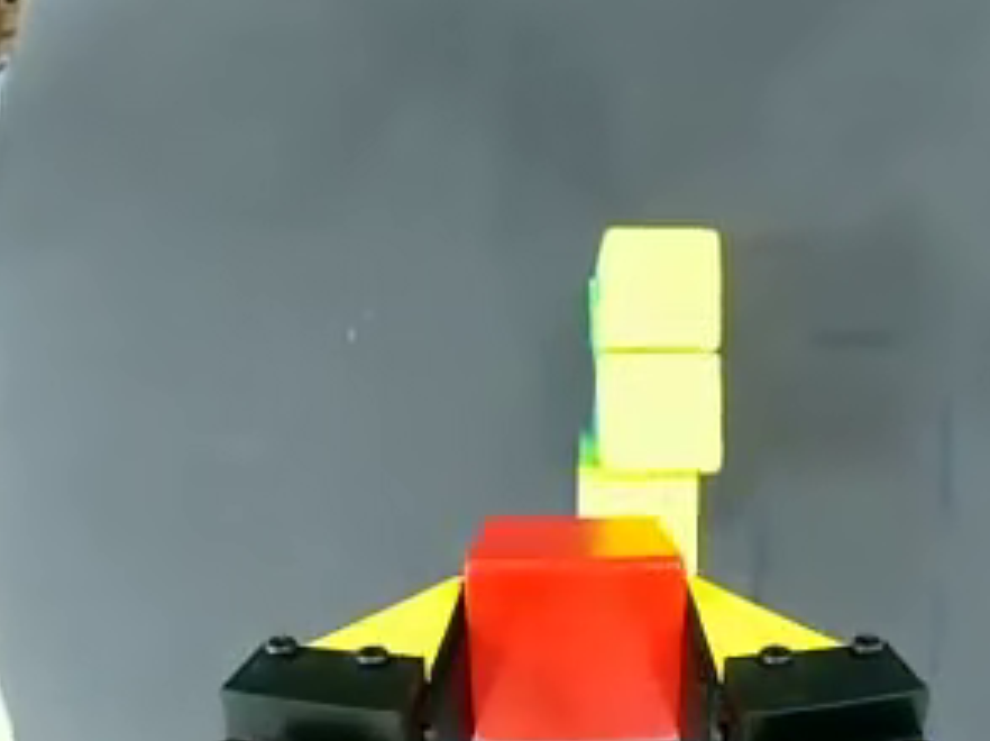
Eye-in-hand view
* **width across the yellow cube at column 658, row 271 (centimetres):** 3
* **the yellow cube at column 658, row 271 depth (centimetres):** 18
